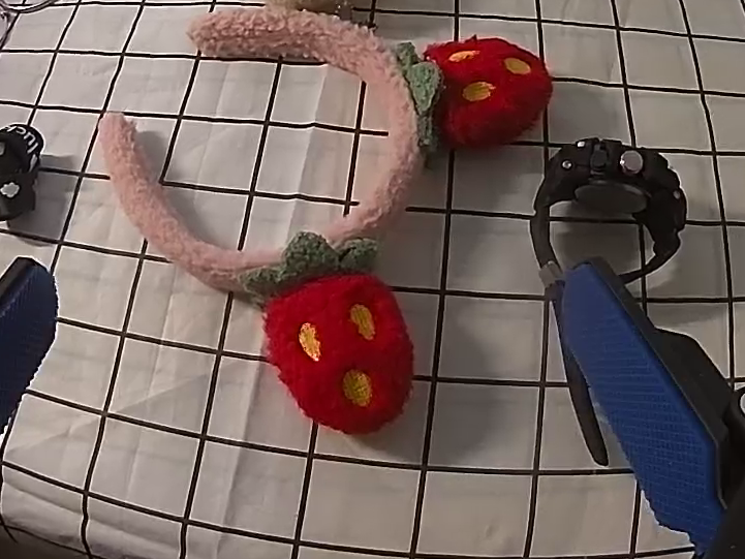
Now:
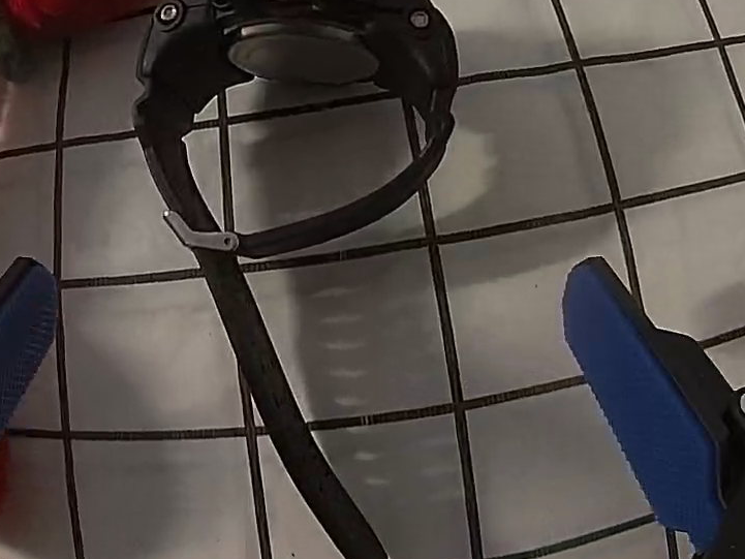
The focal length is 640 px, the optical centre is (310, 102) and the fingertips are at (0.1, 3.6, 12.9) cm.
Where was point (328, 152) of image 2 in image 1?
[599, 245]
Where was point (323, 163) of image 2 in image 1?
[597, 251]
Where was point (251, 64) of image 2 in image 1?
[580, 195]
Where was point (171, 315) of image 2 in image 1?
[512, 319]
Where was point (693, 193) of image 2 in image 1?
out of view
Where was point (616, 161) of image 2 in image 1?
[733, 277]
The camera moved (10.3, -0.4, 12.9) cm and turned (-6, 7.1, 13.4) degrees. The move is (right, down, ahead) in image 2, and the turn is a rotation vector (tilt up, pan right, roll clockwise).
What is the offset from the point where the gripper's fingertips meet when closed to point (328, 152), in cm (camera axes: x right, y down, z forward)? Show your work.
Same point in image 1: (599, 245)
Lens distortion: too large to triangulate
Depth by eye ≈ 15.6 cm
Right of the camera = (x − centre x) × depth / focal length = (328 − 310) × 15.6 / 640 = 0.4 cm
Down from the camera = (y − centre y) × depth / focal length = (152 − 102) × 15.6 / 640 = 1.2 cm
From the fingertips = (right, down, depth) − fingertips = (0.4, 1.2, 15.6) − (0.1, 3.6, 12.9) = (0.3, -2.4, 2.7) cm
Would closing now pinch that exact spot? no
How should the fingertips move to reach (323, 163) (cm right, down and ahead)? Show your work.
Same point in image 1: (597, 251)
Lens distortion: too large to triangulate
Depth by eye ≈ 15.5 cm
Right of the camera = (x − centre x) × depth / focal length = (323 − 310) × 15.5 / 640 = 0.3 cm
Down from the camera = (y − centre y) × depth / focal length = (163 − 102) × 15.5 / 640 = 1.5 cm
From the fingertips = (right, down, depth) − fingertips = (0.3, 1.5, 15.5) − (0.1, 3.6, 12.9) = (0.2, -2.1, 2.6) cm
Would closing now pinch that exact spot? no
